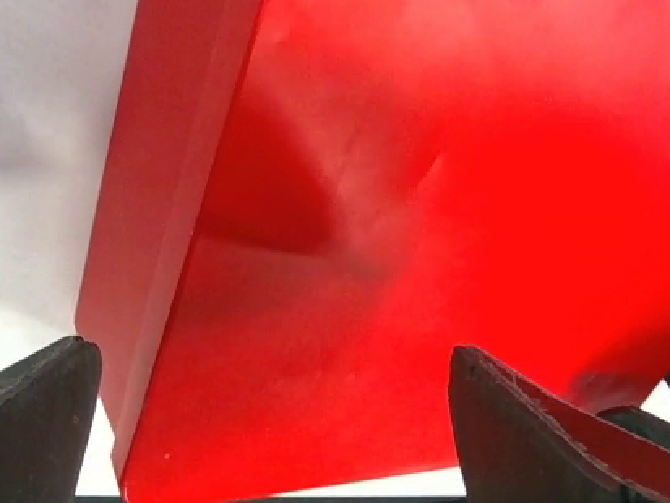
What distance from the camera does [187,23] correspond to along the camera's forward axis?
0.467 ft

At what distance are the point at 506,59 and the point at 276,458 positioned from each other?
0.113 metres

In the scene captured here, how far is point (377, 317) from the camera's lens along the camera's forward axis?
0.170 m

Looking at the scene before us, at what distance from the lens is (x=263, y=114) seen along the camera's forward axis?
0.417 ft

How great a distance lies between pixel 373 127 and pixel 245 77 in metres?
0.029

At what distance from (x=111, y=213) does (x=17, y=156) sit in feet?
0.089

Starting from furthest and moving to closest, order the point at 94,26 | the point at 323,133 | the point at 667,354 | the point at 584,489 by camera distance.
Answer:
1. the point at 667,354
2. the point at 94,26
3. the point at 323,133
4. the point at 584,489

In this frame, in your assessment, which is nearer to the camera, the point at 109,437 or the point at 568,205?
the point at 568,205

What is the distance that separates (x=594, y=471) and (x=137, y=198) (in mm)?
119

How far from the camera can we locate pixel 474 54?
14.0 cm

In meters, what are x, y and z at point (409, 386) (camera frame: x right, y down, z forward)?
(0.020, 0.037, 0.193)

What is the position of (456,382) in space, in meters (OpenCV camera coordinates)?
(0.024, 0.026, 0.142)

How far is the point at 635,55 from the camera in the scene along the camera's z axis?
159 millimetres

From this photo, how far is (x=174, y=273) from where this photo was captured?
14.2 cm

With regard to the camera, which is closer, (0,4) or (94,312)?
(0,4)

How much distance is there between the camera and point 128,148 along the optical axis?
17.1cm

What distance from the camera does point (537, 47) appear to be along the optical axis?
0.477 feet

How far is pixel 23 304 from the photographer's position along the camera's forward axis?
200 mm

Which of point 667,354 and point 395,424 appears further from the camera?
point 667,354

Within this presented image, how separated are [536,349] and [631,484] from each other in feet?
0.442

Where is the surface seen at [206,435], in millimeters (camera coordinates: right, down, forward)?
(-31, 45, 167)

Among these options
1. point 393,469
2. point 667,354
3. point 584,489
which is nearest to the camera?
point 584,489

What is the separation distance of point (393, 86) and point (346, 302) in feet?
0.169
